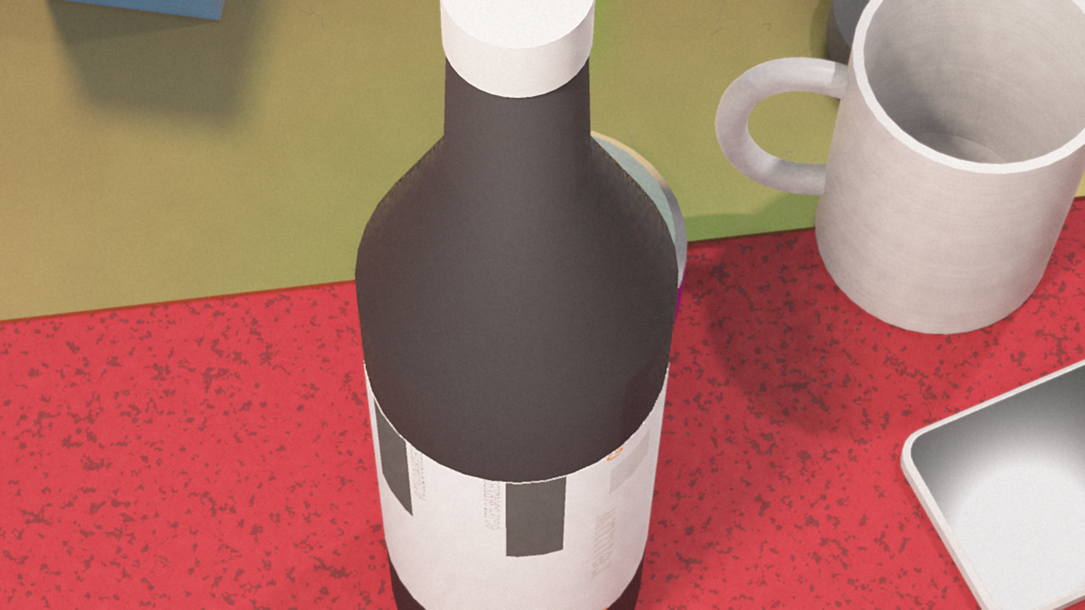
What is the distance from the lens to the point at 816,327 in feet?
2.51

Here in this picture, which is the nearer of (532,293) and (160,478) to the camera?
(532,293)

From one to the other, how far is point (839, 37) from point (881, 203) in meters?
0.10

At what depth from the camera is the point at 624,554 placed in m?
0.65

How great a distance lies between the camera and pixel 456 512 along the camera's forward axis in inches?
23.57

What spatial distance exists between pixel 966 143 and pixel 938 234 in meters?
0.09

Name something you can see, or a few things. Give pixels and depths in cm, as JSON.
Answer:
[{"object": "bottle", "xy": [516, 332], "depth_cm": 52.8}]

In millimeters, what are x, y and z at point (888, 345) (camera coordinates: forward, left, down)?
(763, -110, 13)

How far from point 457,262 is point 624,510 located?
12.5 centimetres

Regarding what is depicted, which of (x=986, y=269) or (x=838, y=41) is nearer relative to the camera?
(x=986, y=269)

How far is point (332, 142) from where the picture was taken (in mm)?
794

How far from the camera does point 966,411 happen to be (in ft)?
2.44

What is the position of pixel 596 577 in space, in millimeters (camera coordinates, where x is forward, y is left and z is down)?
(648, -15, 74)

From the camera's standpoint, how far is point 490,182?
19.59 inches

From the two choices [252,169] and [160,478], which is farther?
[252,169]

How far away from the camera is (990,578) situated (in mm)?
717

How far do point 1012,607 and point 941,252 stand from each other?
0.354 feet

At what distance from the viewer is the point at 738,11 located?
820 millimetres
